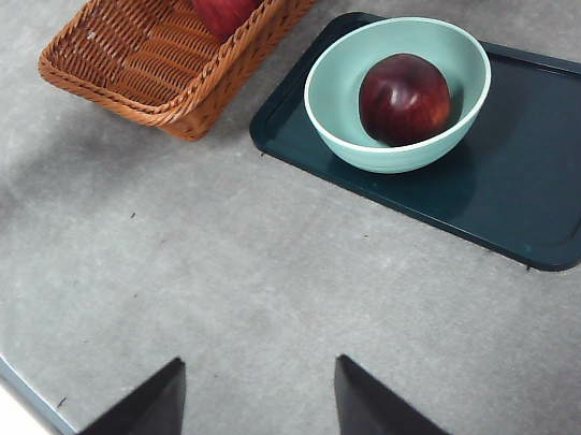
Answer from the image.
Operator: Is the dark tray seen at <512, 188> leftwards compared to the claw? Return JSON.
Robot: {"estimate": false}
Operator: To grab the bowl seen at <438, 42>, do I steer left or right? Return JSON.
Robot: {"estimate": "right"}
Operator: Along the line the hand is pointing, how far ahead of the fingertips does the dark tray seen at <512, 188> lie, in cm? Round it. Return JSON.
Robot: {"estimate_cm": 22}
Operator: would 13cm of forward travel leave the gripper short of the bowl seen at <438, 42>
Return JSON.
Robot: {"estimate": true}
